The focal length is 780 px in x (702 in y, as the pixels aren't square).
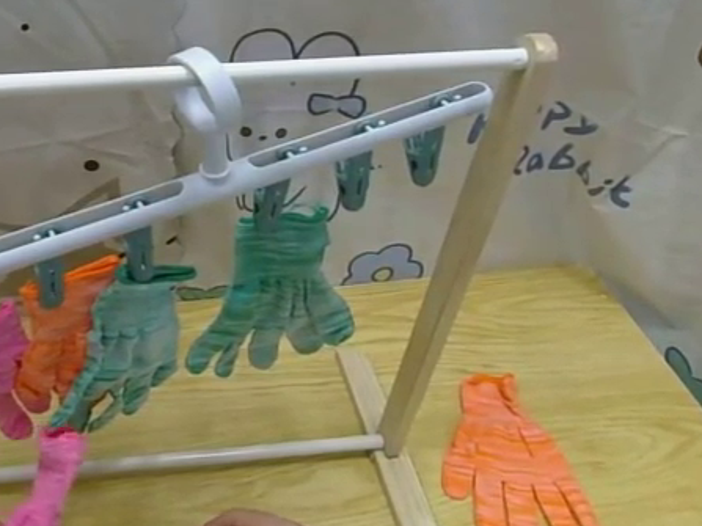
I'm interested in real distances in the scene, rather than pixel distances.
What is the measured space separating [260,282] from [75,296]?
136 mm

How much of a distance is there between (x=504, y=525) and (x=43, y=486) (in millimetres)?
408

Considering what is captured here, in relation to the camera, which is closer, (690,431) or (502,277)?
(690,431)

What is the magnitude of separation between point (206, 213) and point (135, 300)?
0.902ft

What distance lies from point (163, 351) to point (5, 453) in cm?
23.0

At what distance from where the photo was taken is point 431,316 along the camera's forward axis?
61.7 centimetres

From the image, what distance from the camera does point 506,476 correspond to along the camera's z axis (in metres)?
0.77

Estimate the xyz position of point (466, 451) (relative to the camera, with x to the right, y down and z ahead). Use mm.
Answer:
(96, 183, 775)

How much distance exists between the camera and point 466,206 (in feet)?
1.78

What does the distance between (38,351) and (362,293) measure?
434 mm

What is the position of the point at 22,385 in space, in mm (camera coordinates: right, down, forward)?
(-232, 100, 544)

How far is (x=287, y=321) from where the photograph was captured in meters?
0.62

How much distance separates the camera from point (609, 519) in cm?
76.4

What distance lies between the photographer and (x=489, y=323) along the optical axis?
919 millimetres

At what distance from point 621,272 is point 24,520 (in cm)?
68.9

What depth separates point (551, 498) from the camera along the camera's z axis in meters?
0.77

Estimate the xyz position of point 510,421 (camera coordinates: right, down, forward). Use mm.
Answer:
(139, 157, 805)

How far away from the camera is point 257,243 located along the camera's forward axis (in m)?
0.54

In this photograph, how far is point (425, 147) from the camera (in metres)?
0.54
